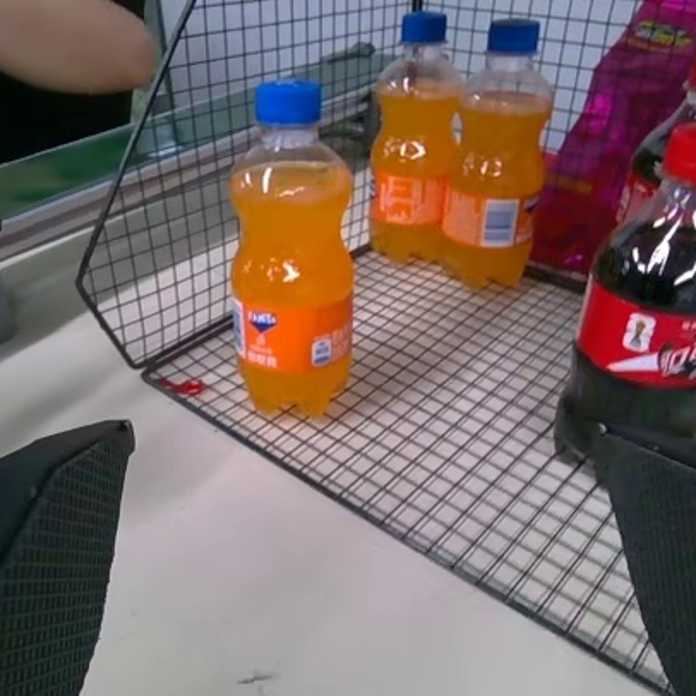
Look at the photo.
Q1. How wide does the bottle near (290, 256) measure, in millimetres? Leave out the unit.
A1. 53

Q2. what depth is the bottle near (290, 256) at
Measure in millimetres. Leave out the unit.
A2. 314

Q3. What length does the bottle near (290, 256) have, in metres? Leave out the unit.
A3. 0.155

